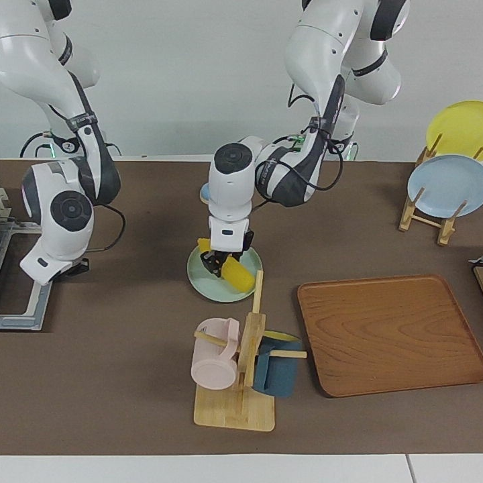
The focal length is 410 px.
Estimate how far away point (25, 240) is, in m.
1.052
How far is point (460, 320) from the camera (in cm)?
95.0
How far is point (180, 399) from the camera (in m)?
0.844
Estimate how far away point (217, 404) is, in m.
0.829
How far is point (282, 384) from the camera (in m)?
0.687
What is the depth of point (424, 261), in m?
1.049
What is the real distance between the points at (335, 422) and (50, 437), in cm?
55.9
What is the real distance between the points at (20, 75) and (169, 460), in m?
0.744
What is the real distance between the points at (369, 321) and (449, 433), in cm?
25.6
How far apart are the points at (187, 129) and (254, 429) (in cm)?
144.7
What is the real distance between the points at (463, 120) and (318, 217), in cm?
45.8
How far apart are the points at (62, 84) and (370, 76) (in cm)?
77.2
